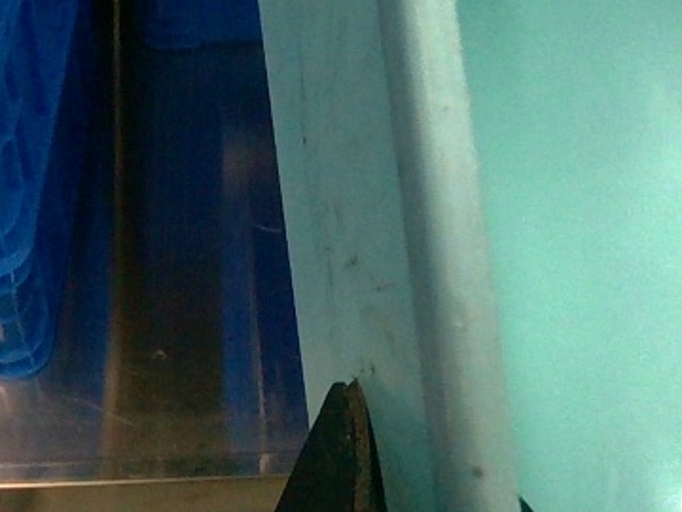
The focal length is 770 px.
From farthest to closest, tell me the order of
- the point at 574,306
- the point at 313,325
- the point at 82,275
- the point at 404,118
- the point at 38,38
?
the point at 82,275 → the point at 38,38 → the point at 574,306 → the point at 313,325 → the point at 404,118

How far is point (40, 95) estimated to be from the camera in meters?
0.492

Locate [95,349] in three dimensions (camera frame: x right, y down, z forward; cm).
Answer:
(-19.9, 7.6, 61.8)

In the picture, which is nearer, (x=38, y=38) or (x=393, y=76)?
(x=393, y=76)

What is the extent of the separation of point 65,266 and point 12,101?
21.5 cm

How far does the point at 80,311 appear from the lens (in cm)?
62.2

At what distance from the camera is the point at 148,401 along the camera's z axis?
2.000 ft

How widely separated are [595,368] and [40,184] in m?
0.413

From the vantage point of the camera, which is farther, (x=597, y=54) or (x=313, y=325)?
(x=597, y=54)

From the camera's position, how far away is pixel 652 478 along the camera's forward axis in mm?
156

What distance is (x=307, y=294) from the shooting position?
0.129m

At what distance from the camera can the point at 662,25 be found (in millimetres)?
173

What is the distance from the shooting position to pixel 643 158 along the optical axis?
168 mm

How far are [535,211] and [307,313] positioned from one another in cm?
5.8

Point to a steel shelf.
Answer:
(192, 306)

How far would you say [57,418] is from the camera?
0.585 m

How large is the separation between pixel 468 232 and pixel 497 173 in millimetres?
101

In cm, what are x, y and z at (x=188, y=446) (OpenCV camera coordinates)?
(-11.8, 14.8, 59.5)
